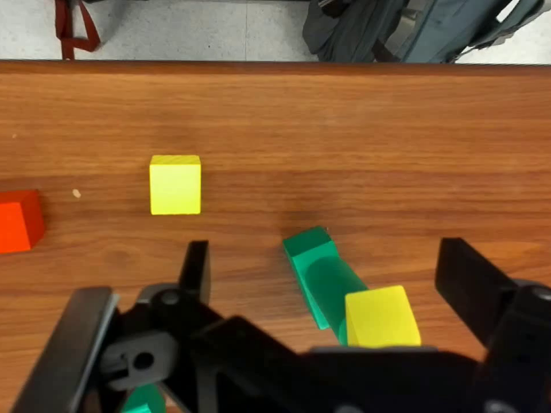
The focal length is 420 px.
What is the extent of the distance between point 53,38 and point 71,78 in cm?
80.3

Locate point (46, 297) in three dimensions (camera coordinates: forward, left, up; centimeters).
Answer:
(28.0, 15.6, -6.2)

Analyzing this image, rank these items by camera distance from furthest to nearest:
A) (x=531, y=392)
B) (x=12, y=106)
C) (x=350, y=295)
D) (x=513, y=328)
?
(x=12, y=106) → (x=350, y=295) → (x=513, y=328) → (x=531, y=392)

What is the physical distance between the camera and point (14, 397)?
0.299 meters

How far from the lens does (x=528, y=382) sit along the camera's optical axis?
79 mm

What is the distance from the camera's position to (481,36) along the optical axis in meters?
0.826

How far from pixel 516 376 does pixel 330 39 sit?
0.871 metres

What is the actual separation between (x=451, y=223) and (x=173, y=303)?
0.854 feet

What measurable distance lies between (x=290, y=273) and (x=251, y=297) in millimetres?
34

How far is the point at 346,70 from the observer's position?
27.2cm

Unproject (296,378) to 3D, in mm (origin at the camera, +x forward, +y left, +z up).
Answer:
(77, -4, -32)

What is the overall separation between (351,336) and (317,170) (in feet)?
0.392

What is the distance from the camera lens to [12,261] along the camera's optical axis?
268 mm

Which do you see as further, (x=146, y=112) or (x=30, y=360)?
(x=30, y=360)

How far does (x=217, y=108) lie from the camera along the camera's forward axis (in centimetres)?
26.2

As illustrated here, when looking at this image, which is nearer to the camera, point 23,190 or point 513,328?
point 513,328

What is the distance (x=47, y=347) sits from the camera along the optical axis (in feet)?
0.298

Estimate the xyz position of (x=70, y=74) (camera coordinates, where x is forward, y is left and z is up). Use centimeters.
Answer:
(24.2, 12.0, 7.8)

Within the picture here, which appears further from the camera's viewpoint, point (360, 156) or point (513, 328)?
point (360, 156)

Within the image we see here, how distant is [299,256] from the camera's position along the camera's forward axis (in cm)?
26.8

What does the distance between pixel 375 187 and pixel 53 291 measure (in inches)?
9.13

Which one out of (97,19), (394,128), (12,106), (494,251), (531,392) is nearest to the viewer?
(531,392)

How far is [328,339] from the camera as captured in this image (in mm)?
330
